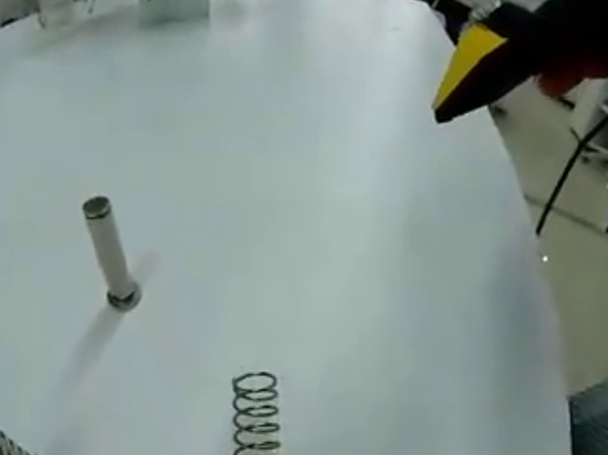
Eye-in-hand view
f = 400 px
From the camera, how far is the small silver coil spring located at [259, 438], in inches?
5.4 inches from the camera.
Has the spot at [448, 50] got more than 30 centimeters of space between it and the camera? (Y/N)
Y
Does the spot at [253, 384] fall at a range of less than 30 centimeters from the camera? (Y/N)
Y
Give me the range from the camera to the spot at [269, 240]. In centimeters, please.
Its depth is about 22.1 centimeters.
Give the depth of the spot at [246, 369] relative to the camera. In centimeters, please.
Approximately 16.0 centimeters.
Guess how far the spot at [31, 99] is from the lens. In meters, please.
Estimated at 0.363 meters.
